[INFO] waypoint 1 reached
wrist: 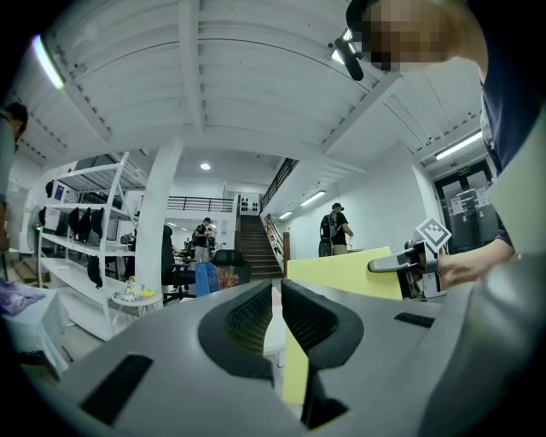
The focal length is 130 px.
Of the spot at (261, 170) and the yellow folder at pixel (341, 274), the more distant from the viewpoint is the spot at (261, 170).
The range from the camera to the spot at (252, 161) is 6.70 m.
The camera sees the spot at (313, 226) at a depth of 4.24 m.
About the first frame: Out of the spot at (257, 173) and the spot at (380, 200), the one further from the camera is the spot at (257, 173).
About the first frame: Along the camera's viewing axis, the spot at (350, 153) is 2.15 m out.
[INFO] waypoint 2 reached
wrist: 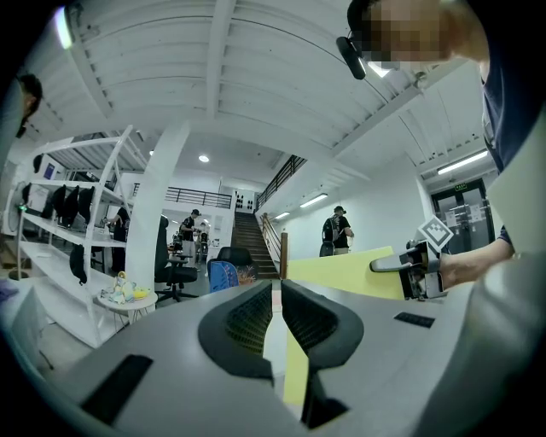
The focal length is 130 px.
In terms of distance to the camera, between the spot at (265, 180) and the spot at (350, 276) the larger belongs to the spot at (265, 180).
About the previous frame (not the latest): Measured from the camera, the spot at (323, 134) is 1.78 m away.
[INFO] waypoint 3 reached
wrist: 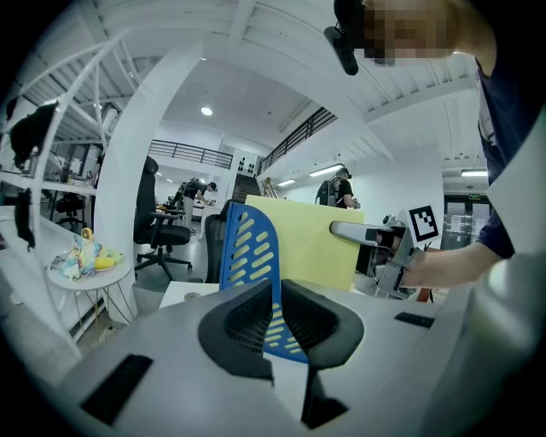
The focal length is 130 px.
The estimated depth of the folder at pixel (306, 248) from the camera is 0.22 m.
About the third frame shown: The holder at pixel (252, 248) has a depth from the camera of 0.22 m.
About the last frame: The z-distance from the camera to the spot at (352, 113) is 1.33 m.
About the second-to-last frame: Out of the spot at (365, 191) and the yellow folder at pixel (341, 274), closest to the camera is the yellow folder at pixel (341, 274).
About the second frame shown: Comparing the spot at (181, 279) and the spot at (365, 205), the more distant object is the spot at (365, 205).
